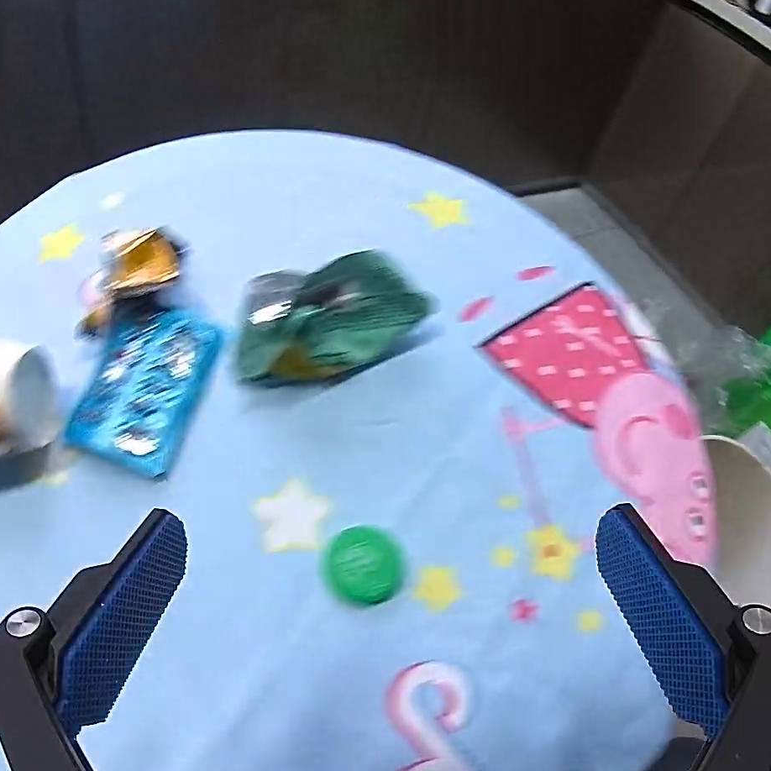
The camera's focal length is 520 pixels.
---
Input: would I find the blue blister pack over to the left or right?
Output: Left
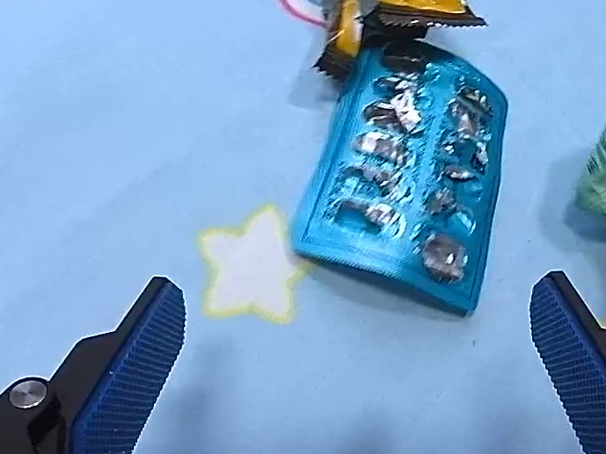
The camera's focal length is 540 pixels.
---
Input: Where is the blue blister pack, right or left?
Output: Right
